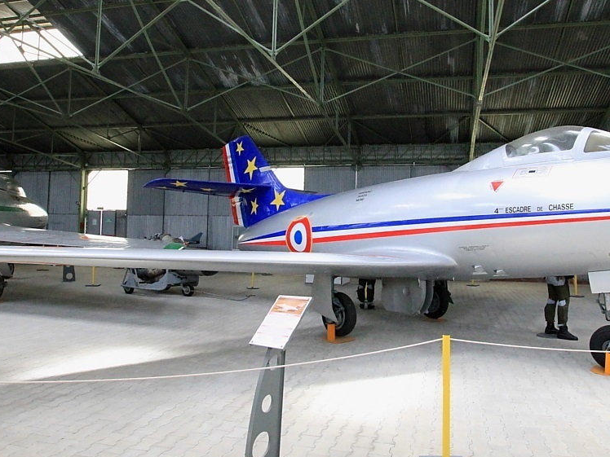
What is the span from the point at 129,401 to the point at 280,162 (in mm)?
17909

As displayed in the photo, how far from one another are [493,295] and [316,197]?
6112mm

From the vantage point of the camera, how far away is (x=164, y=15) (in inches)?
544

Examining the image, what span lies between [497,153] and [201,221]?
18.6 meters

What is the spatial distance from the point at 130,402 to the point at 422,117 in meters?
16.0

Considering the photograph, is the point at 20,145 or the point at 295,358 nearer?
the point at 295,358

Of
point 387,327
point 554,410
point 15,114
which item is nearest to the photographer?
point 554,410

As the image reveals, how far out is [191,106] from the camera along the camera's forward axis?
1890 centimetres

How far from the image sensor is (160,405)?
4.71 m

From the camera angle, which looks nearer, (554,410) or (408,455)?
(408,455)

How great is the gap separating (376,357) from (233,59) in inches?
522

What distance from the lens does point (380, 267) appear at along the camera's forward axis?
245 inches

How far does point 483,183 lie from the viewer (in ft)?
19.9

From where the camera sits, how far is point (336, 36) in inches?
563

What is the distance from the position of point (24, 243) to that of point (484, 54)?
1405 centimetres

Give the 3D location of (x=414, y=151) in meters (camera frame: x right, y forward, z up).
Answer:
(5.18, 20.24, 3.61)

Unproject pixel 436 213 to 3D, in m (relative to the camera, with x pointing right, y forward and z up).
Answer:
(1.97, 6.47, 0.23)

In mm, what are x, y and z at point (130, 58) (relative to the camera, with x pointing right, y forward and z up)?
(-6296, 16509, 6269)

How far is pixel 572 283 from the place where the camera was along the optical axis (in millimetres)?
15243

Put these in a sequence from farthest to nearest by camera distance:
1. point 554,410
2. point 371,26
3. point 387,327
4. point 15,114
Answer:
point 15,114 > point 371,26 > point 387,327 > point 554,410

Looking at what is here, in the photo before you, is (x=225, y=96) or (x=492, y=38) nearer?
(x=492, y=38)

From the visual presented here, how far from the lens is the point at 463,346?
22.3 feet

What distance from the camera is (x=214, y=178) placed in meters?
23.0
